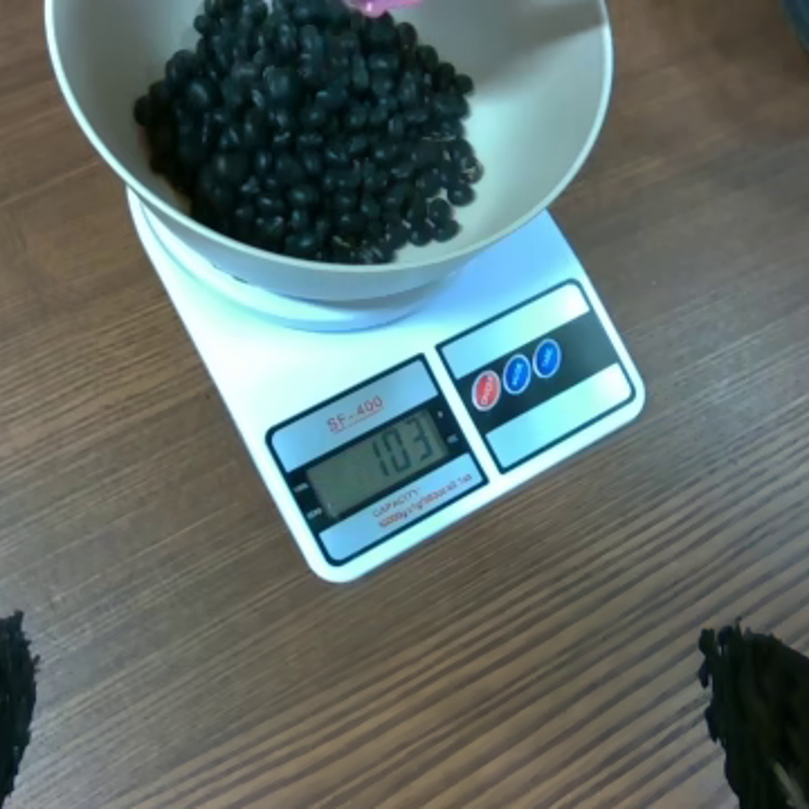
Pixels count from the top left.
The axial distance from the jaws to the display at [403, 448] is 168 millimeters.
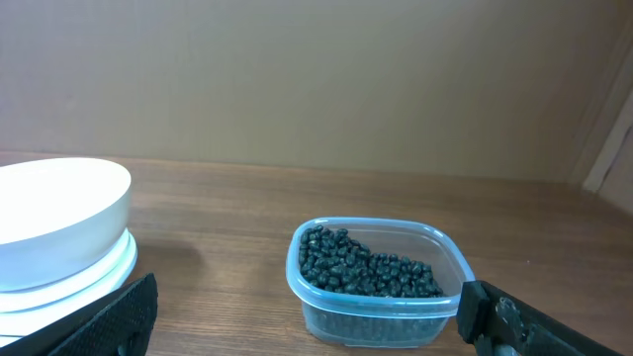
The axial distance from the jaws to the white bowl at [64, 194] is 253 millimeters.
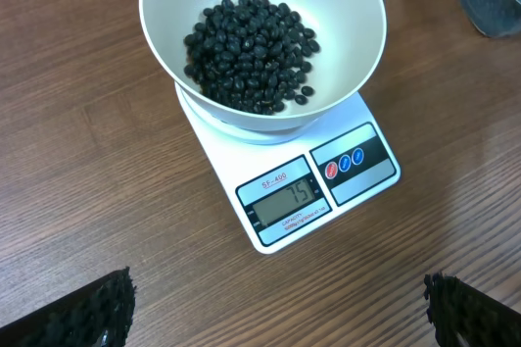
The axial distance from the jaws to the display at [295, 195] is 167 millimeters.
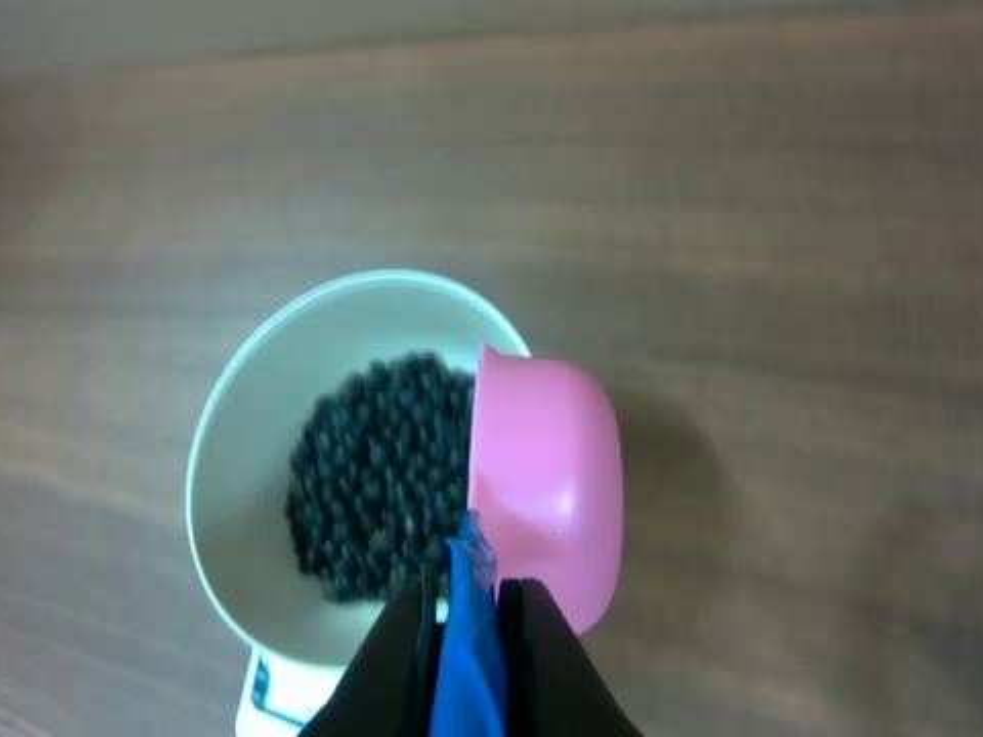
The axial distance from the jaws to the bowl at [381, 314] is 230 millimeters.
